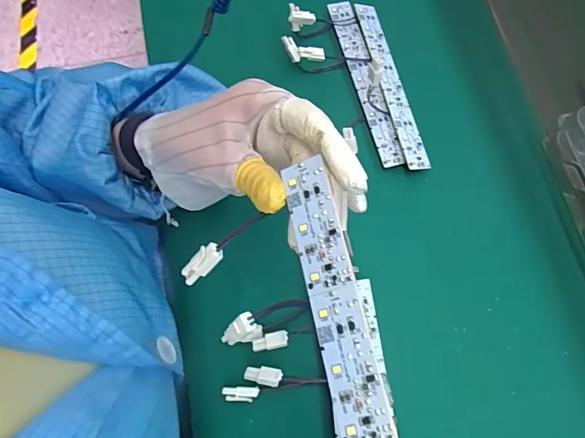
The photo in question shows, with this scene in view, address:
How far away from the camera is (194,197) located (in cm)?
27.8

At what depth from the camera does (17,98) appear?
348mm

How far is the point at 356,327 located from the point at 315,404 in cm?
17.5

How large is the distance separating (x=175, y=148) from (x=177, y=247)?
0.553ft

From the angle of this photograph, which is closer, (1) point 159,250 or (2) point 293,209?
(2) point 293,209

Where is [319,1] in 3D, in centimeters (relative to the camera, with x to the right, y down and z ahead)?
(3.7, -29.6, 52.3)

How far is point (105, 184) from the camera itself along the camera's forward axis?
293 mm

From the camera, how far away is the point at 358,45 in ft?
1.30

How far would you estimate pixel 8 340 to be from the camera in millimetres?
211

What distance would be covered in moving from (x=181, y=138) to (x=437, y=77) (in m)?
0.41

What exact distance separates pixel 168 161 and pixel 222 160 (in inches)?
1.59

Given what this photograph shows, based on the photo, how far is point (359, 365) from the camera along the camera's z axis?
0.18m

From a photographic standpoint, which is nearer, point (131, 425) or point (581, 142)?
point (131, 425)

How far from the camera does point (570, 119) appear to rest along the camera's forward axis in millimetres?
318

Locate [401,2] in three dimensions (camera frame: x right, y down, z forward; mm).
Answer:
(148, -294, 506)

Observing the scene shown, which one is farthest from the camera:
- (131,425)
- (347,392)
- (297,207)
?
(131,425)

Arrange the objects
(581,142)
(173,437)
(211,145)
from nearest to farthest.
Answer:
1. (211,145)
2. (173,437)
3. (581,142)

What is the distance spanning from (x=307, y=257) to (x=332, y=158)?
0.05 metres

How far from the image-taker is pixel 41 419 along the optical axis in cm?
21.9

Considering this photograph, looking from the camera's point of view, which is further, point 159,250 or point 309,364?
point 159,250

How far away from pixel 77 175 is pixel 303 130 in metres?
0.16

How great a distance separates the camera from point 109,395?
0.24m

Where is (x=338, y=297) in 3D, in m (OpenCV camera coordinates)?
(0.022, 0.034, 0.188)
